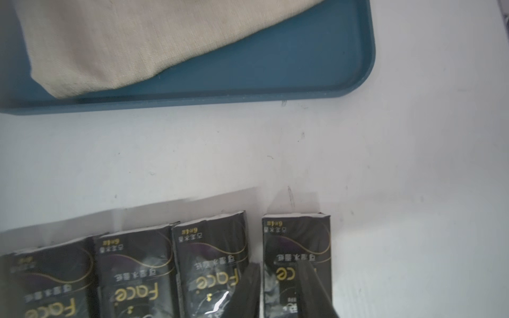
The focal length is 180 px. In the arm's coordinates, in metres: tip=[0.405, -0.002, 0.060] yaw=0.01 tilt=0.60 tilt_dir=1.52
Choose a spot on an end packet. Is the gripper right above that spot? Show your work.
End packet: at (296, 242)
Spot straight below the gripper: (267, 251)
Gap right in the picture ~ 0.019 m
Gap up in the picture ~ 0.006 m
Picture right, in the arm's axes = (cos(yaw), sin(yaw)) = (cos(0.01), sin(0.01)) = (1.000, 0.010)
Picture up, in the arm's axes = (-sin(yaw), cos(yaw)) = (-0.010, 1.000)
Move = gap right * picture right + gap up * picture up = 0.019 * (1.000, 0.010) + 0.006 * (-0.010, 1.000) = (0.019, 0.006) m
Target = tip + move = (0.405, -0.002) + (0.019, 0.006) = (0.424, 0.004) m
Distance to move = sqrt(0.019**2 + 0.006**2) = 0.01992 m
Lined up (within 0.02 m)? 0.01992 < 0.02, so yes
